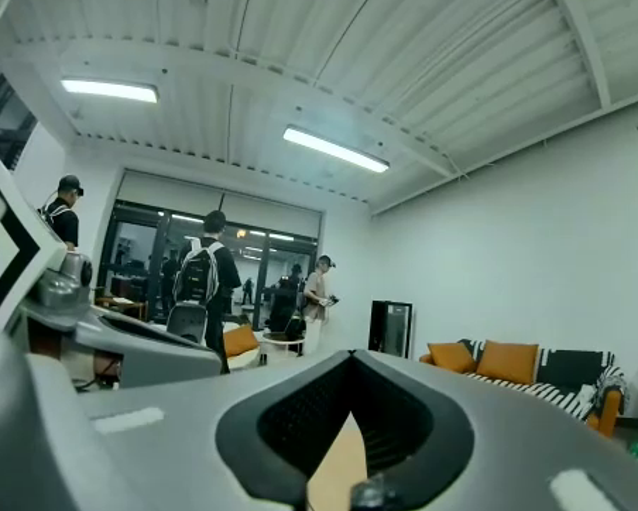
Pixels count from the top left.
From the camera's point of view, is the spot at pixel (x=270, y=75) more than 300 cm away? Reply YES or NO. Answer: NO
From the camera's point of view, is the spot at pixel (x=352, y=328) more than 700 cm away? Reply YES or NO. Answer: NO
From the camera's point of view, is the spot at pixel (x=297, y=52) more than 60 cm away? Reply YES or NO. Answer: YES
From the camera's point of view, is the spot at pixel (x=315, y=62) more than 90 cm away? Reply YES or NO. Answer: YES
